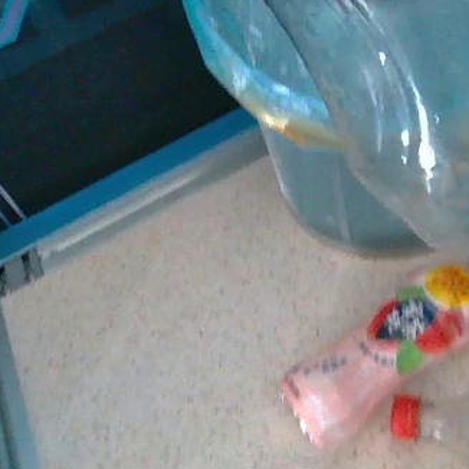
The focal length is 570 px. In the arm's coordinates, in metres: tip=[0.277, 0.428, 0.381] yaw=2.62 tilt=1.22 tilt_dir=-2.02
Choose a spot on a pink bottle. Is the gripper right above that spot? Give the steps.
Pink bottle: pixel (387, 360)
Going straight down, the gripper lands: below the image
Gap right in the image ~ 0.048 m
Gap up in the image ~ 0.144 m
Image right, in the arm's axes = (cos(yaw), sin(yaw)) = (cos(2.62), sin(2.62)) = (-0.867, 0.498)
Image up, in the arm's axes = (-sin(yaw), cos(yaw)) = (-0.498, -0.867)
Move = gap right * image right + gap up * image up = 0.048 * (-0.867, 0.498) + 0.144 * (-0.498, -0.867) = (-0.113, -0.101) m
New position = tip + move = (0.277, 0.428) + (-0.113, -0.101) = (0.164, 0.327) m
Length of the move = sqrt((-0.113)**2 + (-0.101)**2) = 0.152 m
Lined up (within 0.02 m)? 0.152 >= 0.02, so no
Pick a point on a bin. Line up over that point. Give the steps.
Bin: pixel (215, 20)
Going straight down, the gripper lands: below the image
Gap right in the image ~ -0.033 m
Gap up in the image ~ 0.283 m
Image right, in the arm's axes = (cos(yaw), sin(yaw)) = (cos(2.62), sin(2.62)) = (-0.867, 0.498)
Image up, in the arm's axes = (-sin(yaw), cos(yaw)) = (-0.498, -0.867)
Move = gap right * image right + gap up * image up = -0.033 * (-0.867, 0.498) + 0.283 * (-0.498, -0.867) = (-0.112, -0.262) m
New position = tip + move = (0.277, 0.428) + (-0.112, -0.262) = (0.165, 0.166) m
Length of the move = sqrt((-0.112)**2 + (-0.262)**2) = 0.285 m
Lined up already (within 0.02 m)? 0.285 >= 0.02, so no
